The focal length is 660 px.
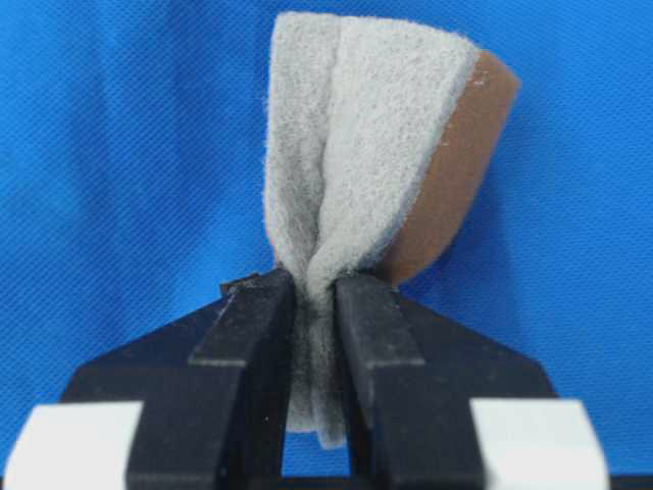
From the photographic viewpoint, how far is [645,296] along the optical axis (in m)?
0.154

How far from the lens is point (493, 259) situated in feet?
0.521

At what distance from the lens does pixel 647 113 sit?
154 mm

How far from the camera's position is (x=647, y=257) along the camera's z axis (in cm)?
15.5

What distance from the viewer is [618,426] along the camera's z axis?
0.151 m

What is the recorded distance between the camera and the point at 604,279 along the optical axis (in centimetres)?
15.5

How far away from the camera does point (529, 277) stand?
0.516 feet

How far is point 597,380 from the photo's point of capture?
0.501 feet

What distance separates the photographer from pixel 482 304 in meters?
0.158
